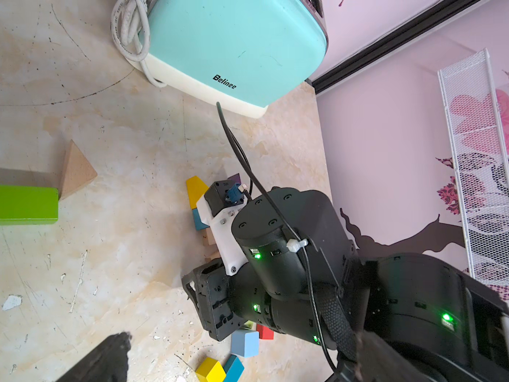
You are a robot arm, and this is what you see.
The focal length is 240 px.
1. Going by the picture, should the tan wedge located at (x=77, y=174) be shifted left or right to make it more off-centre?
Left.
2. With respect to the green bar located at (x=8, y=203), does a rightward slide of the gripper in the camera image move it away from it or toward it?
Away from it.
